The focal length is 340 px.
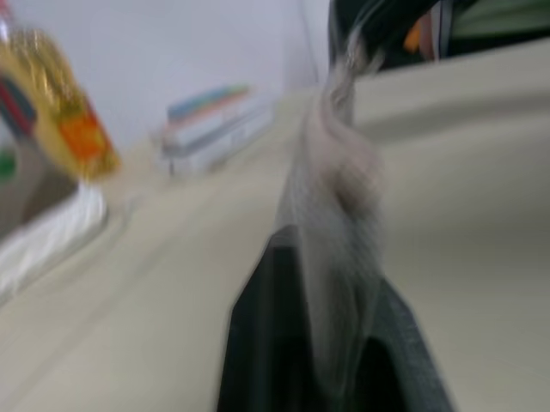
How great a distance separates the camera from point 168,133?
446mm

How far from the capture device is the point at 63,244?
330 millimetres

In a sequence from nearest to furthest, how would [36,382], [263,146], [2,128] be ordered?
[36,382] → [263,146] → [2,128]

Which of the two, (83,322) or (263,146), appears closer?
(83,322)

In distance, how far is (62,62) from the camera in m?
0.50

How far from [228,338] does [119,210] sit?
0.37 m

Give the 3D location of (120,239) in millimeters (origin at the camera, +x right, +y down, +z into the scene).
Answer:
(-150, 32, 328)

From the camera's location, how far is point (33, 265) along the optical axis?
0.31 metres

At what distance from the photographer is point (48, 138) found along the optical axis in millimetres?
498

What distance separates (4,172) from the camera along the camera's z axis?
12.07 inches

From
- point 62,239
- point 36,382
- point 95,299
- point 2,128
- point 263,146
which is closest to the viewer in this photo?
point 36,382

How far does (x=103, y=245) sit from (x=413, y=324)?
32.6cm

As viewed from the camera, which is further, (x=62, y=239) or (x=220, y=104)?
(x=220, y=104)

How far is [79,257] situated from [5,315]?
2.75 inches

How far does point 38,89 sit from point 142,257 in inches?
14.25

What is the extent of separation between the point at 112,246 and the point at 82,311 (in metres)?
0.09

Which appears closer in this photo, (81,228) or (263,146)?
(81,228)

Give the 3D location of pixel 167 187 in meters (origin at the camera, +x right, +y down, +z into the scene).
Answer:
(-0.132, -0.023, 0.414)

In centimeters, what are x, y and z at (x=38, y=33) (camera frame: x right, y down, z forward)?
(-33.9, -24.7, 47.9)

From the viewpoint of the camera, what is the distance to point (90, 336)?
0.21 m

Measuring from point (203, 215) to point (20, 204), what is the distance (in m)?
0.17

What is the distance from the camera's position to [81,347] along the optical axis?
208mm

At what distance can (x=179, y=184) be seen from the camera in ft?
1.35
